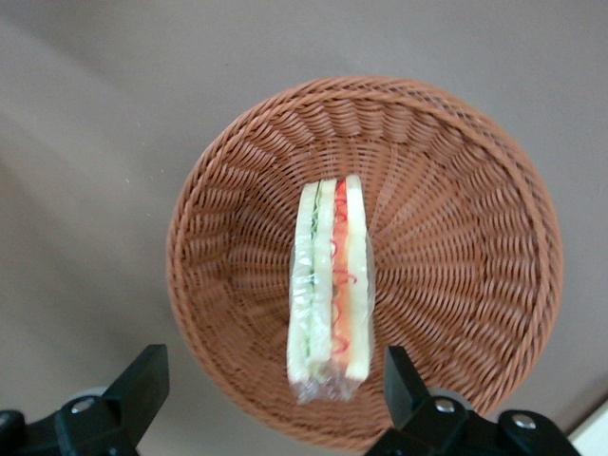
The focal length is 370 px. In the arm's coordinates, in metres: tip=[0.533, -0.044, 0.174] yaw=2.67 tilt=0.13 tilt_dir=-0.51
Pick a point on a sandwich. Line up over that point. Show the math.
Sandwich: pixel (331, 295)
Spot straight below the gripper: (302, 295)
Error right in the image ≈ 0.019 m
Error up in the image ≈ 0.001 m
Image right, in the arm's axes = (cos(yaw), sin(yaw)) = (cos(2.67), sin(2.67)) = (-0.891, 0.454)
Image up, in the arm's axes = (-sin(yaw), cos(yaw)) = (-0.454, -0.891)
Move = error right × image right + error up × image up = 0.019 × (-0.891, 0.454) + 0.001 × (-0.454, -0.891) = (-0.017, 0.008) m
Target = tip + move = (0.533, -0.044) + (-0.017, 0.008) = (0.516, -0.036) m
Distance to move = √((-0.017)² + 0.008²) = 0.019 m
Lined up already (within 0.02 m)? 0.019 < 0.02, so yes
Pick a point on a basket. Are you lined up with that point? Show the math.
Basket: pixel (238, 161)
Spot straight below the gripper: (302, 295)
Error right in the image ≈ -0.057 m
Error up in the image ≈ 0.087 m
Image right, in the arm's axes = (cos(yaw), sin(yaw)) = (cos(2.67), sin(2.67)) = (-0.891, 0.454)
Image up, in the arm's axes = (-sin(yaw), cos(yaw)) = (-0.454, -0.891)
Move = error right × image right + error up × image up = -0.057 × (-0.891, 0.454) + 0.087 × (-0.454, -0.891) = (0.011, -0.103) m
Target = tip + move = (0.533, -0.044) + (0.011, -0.103) = (0.544, -0.147) m
Distance to move = √(0.011² + (-0.103)²) = 0.104 m
Lined up (within 0.02 m)? 0.104 ≥ 0.02, so no
